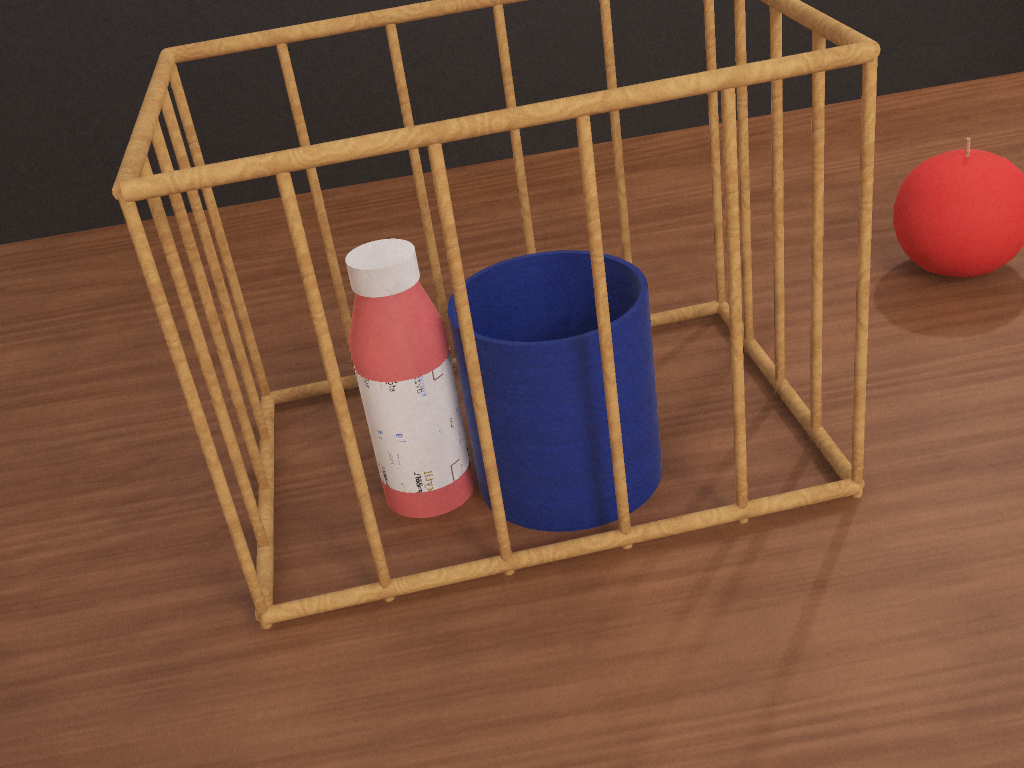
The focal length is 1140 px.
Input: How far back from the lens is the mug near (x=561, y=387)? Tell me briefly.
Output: Approximately 0.473 meters.
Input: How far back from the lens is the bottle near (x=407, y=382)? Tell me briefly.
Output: Approximately 0.496 meters.
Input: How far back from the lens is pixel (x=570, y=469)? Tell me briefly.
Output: Approximately 0.494 meters.
